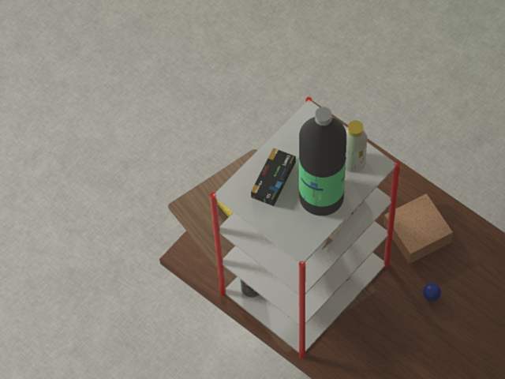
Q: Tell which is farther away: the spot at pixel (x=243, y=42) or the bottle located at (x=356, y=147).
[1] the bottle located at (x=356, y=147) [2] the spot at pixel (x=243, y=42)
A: [2] the spot at pixel (x=243, y=42)
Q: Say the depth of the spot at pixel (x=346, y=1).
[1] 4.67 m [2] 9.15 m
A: [1] 4.67 m
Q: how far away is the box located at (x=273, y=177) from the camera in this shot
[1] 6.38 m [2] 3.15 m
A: [2] 3.15 m
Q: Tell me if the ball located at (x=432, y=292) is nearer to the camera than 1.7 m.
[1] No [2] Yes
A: [1] No
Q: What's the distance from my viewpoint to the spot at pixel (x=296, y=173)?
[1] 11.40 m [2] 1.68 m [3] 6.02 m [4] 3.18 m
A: [4] 3.18 m
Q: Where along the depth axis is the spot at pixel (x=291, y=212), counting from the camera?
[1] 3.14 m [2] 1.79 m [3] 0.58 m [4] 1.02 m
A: [1] 3.14 m
